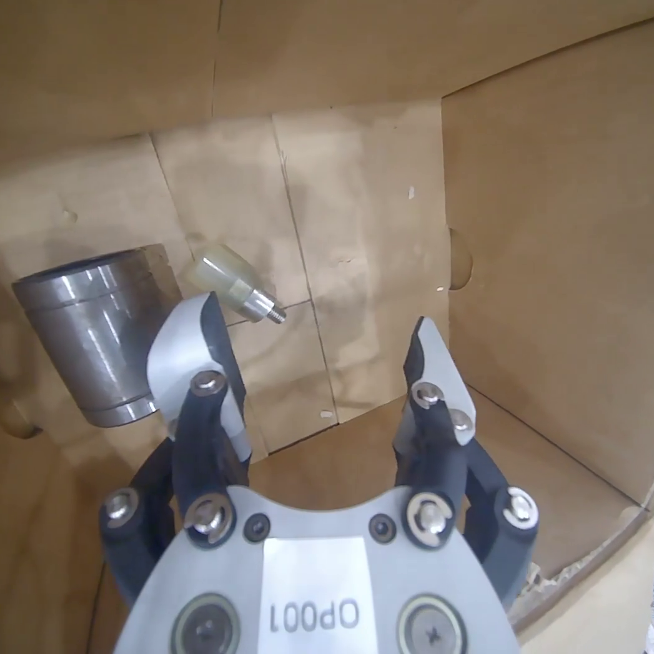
Q: Tell me the x, y and z of the steel cylinder as seen from the camera, in millimeters, with x right, y down, z forward.
A: (-95, 10, 116)
Q: Estimate where the small capped bolt is relative to the camera in 3D, returning x, y, z in millimeters with axes x right, y down, z forward.
A: (-55, -20, 170)
